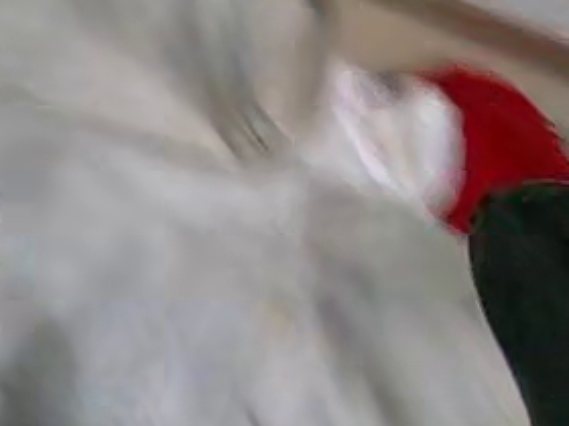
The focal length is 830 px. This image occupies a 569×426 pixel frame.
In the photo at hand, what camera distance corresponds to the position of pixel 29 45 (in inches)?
12.31

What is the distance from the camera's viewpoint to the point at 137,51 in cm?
33.3

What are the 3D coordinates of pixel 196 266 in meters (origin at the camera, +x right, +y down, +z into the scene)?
(-0.026, 0.015, 0.238)

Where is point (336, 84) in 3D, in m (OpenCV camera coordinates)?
(0.021, -0.053, 0.337)

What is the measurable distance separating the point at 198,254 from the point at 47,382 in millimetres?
68

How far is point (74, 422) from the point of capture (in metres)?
0.186

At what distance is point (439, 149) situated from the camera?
0.374m

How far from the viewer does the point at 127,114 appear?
0.300 meters

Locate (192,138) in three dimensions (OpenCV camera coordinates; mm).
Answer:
(-35, -28, 304)

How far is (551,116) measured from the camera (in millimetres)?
477

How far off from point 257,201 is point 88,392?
110mm

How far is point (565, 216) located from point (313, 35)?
267mm

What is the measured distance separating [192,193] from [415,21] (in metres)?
0.263

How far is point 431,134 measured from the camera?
1.230 feet

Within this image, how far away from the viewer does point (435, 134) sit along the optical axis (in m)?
0.377

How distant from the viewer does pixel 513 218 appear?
0.324 feet

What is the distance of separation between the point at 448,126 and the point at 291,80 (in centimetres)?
8.7
